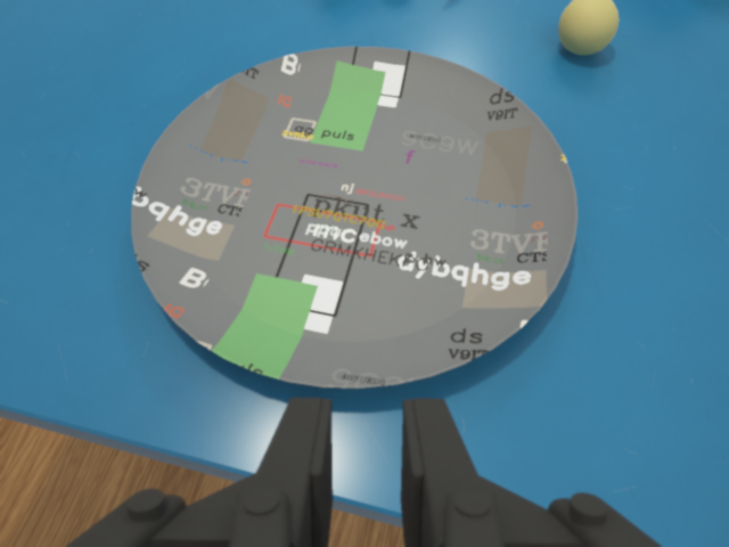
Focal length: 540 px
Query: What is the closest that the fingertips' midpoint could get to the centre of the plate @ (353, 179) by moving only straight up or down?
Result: 20.0 centimeters
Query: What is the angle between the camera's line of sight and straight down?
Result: 33°
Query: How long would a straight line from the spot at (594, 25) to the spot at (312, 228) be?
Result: 25.9 centimeters
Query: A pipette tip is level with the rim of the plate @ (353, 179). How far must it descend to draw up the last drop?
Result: 1.6 centimeters
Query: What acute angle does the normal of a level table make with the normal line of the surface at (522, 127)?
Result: 28°
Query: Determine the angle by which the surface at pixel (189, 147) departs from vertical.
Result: 64°
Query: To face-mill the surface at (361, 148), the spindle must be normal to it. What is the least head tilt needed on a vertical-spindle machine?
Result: 0°
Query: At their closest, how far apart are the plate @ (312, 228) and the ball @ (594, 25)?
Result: 8.2 centimeters
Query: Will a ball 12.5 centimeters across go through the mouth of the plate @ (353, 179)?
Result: Yes
